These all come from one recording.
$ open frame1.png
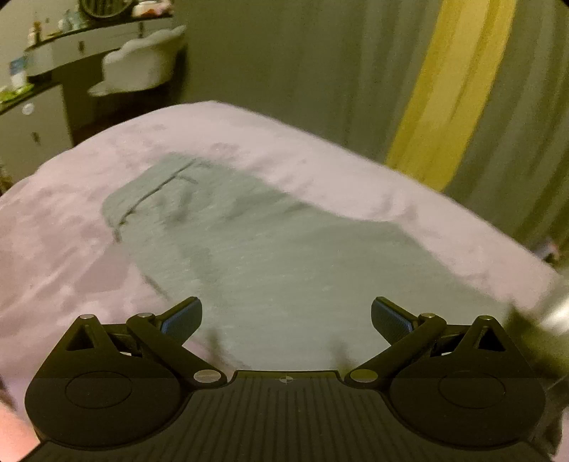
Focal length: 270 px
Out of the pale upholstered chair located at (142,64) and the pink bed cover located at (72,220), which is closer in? I'd say the pink bed cover.
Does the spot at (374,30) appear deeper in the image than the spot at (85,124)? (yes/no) no
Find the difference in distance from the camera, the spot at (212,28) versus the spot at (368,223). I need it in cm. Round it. By about 70cm.
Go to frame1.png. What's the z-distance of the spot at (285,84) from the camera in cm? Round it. Looks like 114cm.
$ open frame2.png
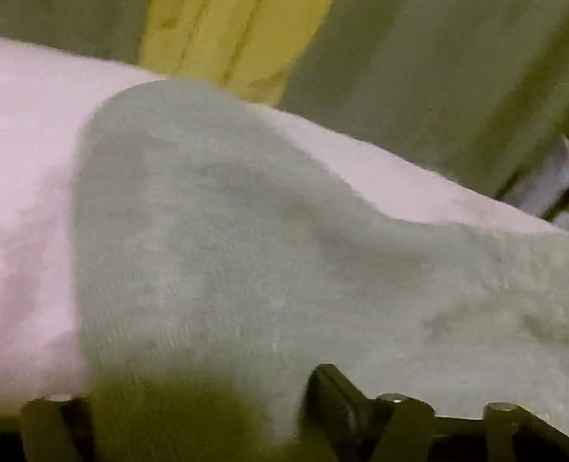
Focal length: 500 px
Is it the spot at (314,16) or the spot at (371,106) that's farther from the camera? The spot at (371,106), by depth.
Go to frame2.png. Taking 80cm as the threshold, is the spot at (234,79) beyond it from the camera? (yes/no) yes
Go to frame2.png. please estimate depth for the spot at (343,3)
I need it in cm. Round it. I'd say 91cm.
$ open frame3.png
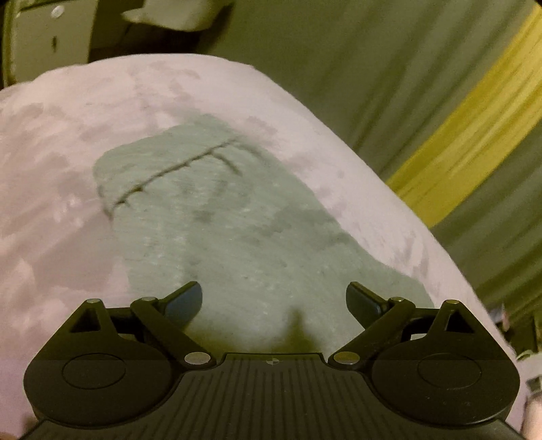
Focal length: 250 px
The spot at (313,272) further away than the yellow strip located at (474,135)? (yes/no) no
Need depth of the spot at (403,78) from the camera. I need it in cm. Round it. Looks like 84cm.
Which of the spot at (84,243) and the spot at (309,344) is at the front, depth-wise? That's the spot at (84,243).
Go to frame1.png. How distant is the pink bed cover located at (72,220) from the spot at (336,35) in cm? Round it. ~116cm
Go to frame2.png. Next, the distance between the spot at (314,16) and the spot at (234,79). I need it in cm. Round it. The distance is about 22cm.
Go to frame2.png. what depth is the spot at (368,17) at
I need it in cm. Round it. Around 93cm.
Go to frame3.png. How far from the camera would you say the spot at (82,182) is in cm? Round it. Close to 18cm.
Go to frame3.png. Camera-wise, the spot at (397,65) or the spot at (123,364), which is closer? The spot at (123,364), I think.
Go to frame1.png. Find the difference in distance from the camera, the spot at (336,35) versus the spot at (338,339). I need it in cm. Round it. The spot at (336,35) is farther by 64cm.
